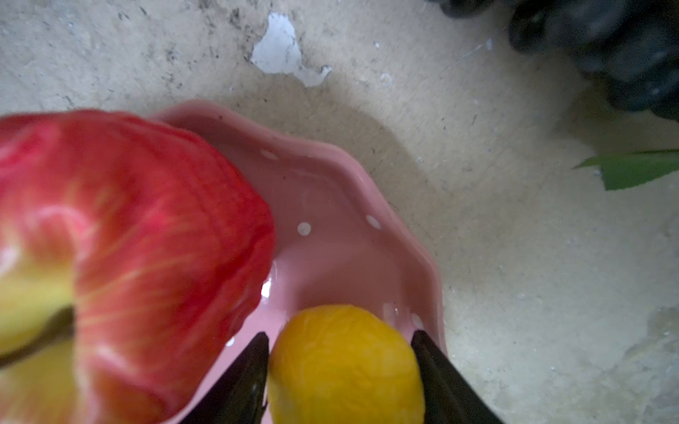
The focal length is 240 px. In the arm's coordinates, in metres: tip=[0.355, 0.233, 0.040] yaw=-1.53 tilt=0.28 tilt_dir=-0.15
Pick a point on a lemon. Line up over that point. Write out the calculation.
Lemon: at (346, 366)
Spot straight below the gripper: (336, 305)
Offset right in the image ~ 0.000 m
Offset up in the image ~ 0.014 m (as if seen from straight overhead; perspective puts the point's pixel below the landing spot)
Image right, in the arm's axes = (cos(yaw), sin(yaw)) = (cos(-1.53), sin(-1.53)) = (0.041, -0.999)
Image up, in the arm's axes = (-sin(yaw), cos(yaw)) = (0.999, 0.041)
Move = offset right * image right + offset up * image up = 0.000 * (0.041, -0.999) + 0.014 * (0.999, 0.041) = (0.014, 0.001) m
Goal = tip + move = (0.355, 0.233) + (0.014, 0.001) = (0.369, 0.234) m
Distance to move = sqrt(0.014**2 + 0.001**2) = 0.014 m
Lined up before moving (within 0.02 m)? 0.014 < 0.02, so yes
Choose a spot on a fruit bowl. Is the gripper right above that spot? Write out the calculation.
Fruit bowl: at (366, 190)
Spot straight below the gripper: (336, 305)
Offset right in the image ~ 0.009 m
Offset up in the image ~ 0.059 m
Image right, in the arm's axes = (cos(yaw), sin(yaw)) = (cos(-1.53), sin(-1.53)) = (0.041, -0.999)
Image up, in the arm's axes = (-sin(yaw), cos(yaw)) = (0.999, 0.041)
Move = offset right * image right + offset up * image up = 0.009 * (0.041, -0.999) + 0.059 * (0.999, 0.041) = (0.059, -0.007) m
Goal = tip + move = (0.355, 0.233) + (0.059, -0.007) = (0.414, 0.226) m
Distance to move = sqrt(0.059**2 + (-0.007)**2) = 0.059 m
Lined up (within 0.02 m)? 0.059 >= 0.02, so no
